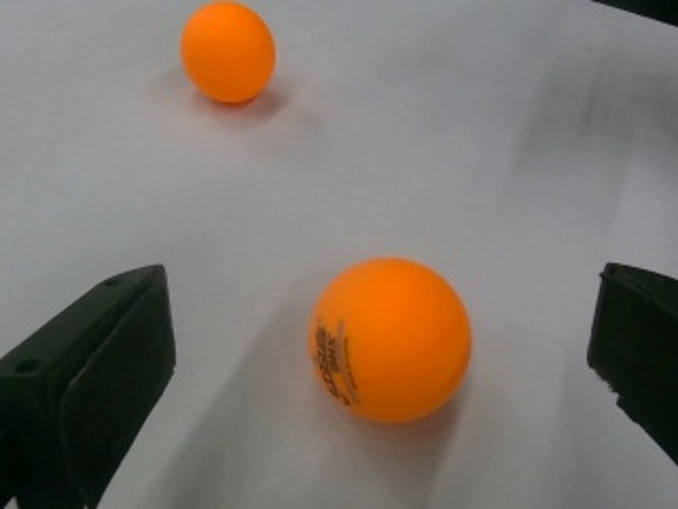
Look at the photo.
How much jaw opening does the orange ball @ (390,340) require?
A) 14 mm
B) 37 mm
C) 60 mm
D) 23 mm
B

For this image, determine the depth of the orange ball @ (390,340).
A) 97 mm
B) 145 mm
A

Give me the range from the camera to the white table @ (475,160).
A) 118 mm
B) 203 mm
B

